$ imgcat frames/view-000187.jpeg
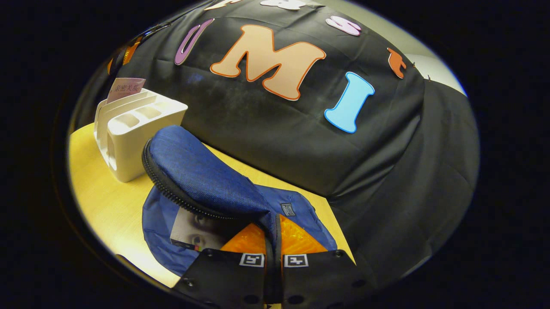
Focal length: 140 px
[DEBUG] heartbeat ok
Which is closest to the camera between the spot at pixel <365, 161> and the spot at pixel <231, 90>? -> the spot at pixel <231, 90>
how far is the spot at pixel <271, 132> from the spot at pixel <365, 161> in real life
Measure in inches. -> 18.4 inches
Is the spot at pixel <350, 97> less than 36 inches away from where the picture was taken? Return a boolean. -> true
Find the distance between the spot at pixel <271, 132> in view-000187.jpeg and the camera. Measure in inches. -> 20.2 inches
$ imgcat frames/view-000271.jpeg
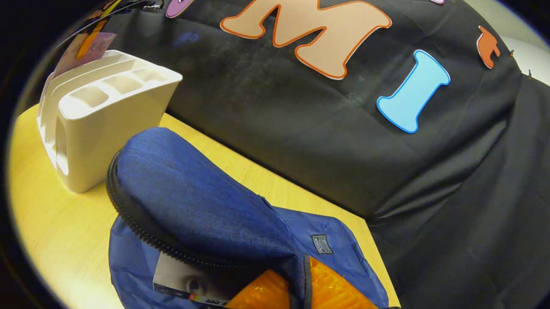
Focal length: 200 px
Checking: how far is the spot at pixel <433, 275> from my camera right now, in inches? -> 16.6 inches
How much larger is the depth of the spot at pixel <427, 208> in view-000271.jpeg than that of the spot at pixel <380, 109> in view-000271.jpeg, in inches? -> 3.3 inches
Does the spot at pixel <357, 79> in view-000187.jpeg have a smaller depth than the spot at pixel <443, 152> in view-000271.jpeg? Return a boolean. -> true
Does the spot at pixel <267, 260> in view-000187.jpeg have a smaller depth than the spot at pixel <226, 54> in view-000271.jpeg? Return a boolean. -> true
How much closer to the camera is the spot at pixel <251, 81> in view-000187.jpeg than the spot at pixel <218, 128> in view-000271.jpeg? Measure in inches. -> 4.8 inches
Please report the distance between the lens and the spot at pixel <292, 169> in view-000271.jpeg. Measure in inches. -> 22.6 inches
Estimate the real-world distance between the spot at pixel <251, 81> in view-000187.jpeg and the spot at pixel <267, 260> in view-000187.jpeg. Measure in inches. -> 21.0 inches
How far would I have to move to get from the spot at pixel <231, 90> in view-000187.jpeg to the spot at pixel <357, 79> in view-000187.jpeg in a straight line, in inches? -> 20.8 inches
